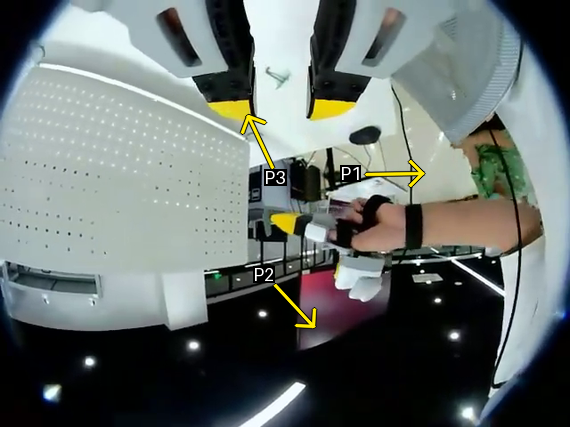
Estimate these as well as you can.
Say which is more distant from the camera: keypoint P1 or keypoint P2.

Keypoint P1 lies farther out.

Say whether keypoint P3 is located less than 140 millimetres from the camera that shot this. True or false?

True

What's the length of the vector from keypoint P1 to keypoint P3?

Just about 4078 millimetres.

